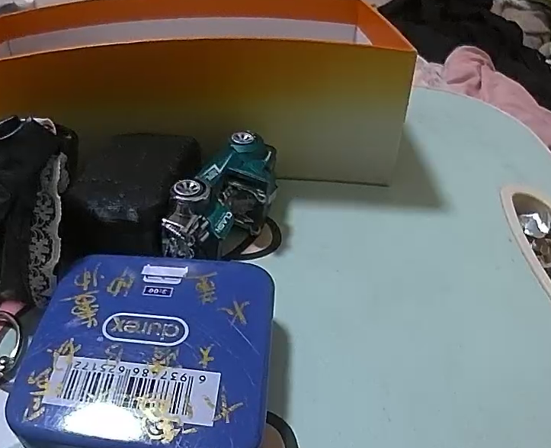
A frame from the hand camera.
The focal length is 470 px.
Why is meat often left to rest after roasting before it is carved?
Resting lets the juices settle back through the meat so that fewer run out when it is cut.

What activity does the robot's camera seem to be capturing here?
It seems to be handling or sorting small items on a cluttered tabletop.

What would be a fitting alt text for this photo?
Assorted small items, including a toy vehicle and a branded container, sit beside an open box on a pale table.

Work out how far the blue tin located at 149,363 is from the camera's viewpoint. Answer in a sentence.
I'd say 105 mm.

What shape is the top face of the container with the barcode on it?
A square with rounded corners

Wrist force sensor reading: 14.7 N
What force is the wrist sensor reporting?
The wrist sensor is reporting a force of 14.7 N.

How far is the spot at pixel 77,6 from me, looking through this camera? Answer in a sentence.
Its depth is about 269 mm.

